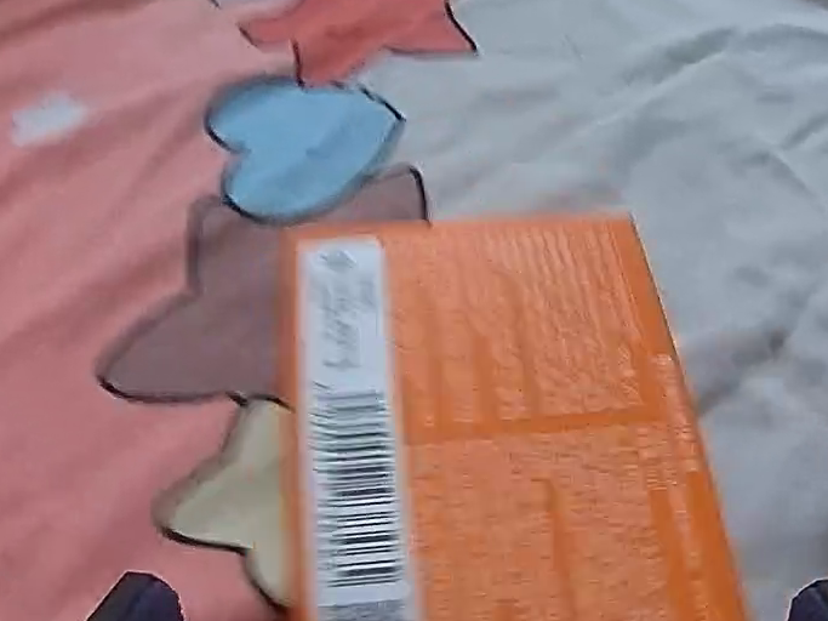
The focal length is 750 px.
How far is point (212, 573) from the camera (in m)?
0.138
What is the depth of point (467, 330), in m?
0.142
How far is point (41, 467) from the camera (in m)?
0.147
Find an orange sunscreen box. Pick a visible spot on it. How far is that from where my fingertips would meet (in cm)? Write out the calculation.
Where the fingertips would meet: pixel (482, 566), depth ≈ 13.1 cm
Orange sunscreen box: pixel (508, 539), depth ≈ 12.0 cm
Ahead = object depth − fingertip depth = 12.0 − 13.1 = -1.1 cm
Right of the fingertips ≈ 0.4 cm
Down from the fingertips ≈ -0.8 cm
Distance = √(ahead² + right² + down²) = √((-1.1)² + 0.4² + (-0.8)²) = 1.4 cm
